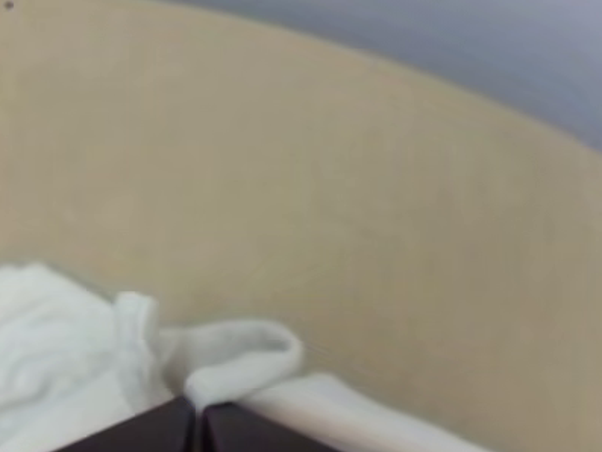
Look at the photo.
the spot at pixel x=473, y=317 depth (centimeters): 31.6
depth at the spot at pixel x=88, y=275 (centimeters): 27.0
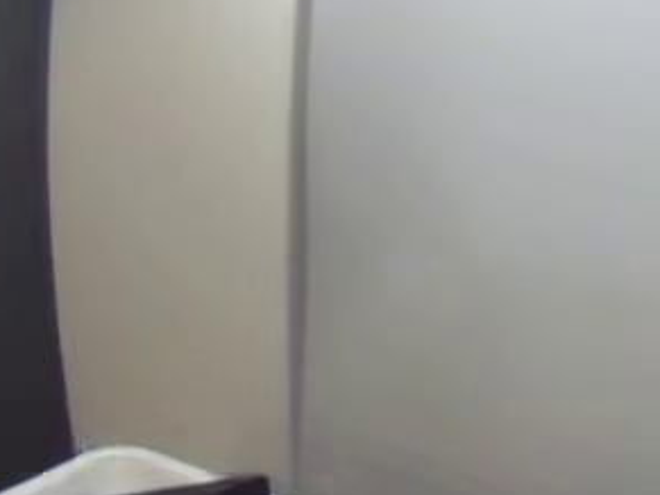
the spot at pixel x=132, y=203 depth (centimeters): 110.6
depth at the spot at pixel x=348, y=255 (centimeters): 87.7
